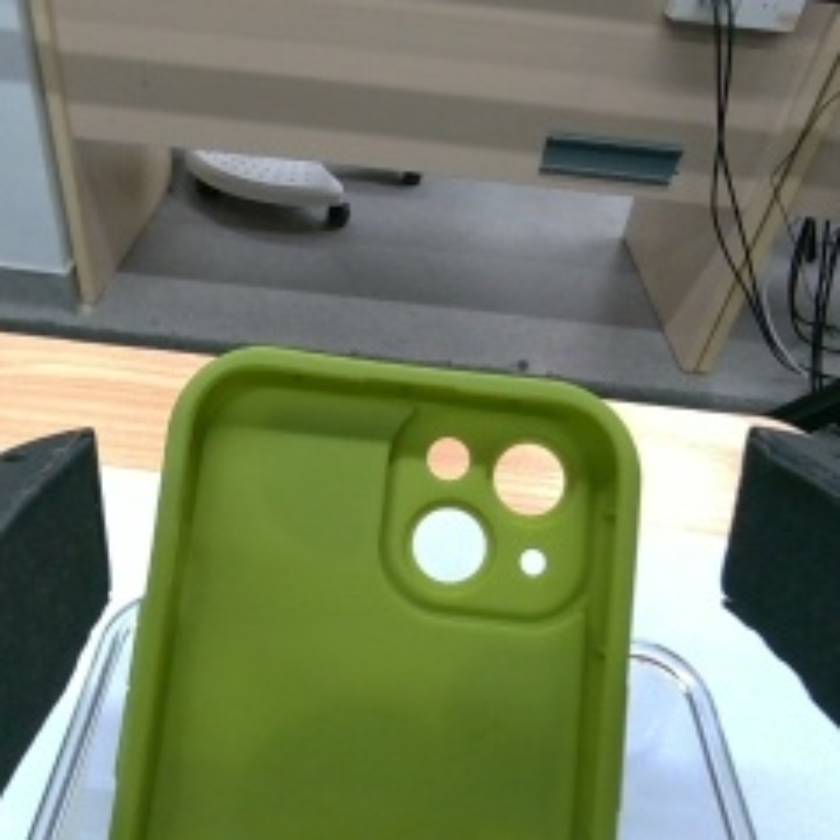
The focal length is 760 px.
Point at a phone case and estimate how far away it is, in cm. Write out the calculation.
Location: (376, 694)
Opposite edges: (149, 591), (628, 623)
Apparent span = √((628 − 149)² + (623 − 591)²) = 480 px
Physical span ≈ 7.6 cm
Distance from the camera = focal length × physical span ÷ apparent span = 760 × 7.6 ÷ 480 = 12.0 cm
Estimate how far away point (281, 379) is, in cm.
12.6
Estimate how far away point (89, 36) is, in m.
1.16
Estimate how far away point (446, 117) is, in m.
1.19
